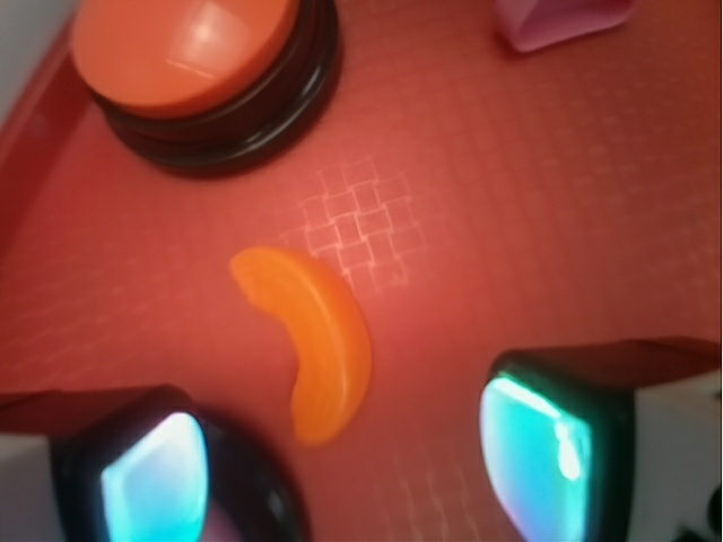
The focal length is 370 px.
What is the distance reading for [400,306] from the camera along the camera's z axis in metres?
0.12

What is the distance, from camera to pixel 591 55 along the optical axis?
0.12 meters

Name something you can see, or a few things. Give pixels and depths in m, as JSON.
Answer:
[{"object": "orange crescent", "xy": [312, 340], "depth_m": 0.109}, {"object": "orange button", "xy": [198, 61], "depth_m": 0.095}]

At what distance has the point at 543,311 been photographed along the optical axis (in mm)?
114

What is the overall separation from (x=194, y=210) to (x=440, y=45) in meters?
0.10

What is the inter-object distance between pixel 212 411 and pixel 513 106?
14.0cm

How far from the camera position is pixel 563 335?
11.3cm

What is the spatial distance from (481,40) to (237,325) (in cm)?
12.7

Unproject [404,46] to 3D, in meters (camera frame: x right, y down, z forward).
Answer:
(0.021, -0.079, 0.125)

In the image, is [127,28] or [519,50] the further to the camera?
[519,50]

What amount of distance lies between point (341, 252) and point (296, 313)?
2.4 cm

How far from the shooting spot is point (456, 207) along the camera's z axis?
11.9cm

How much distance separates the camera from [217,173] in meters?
0.12

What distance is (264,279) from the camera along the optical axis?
0.12m

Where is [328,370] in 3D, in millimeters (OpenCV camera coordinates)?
(-4, 27, 107)

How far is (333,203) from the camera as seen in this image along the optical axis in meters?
0.12
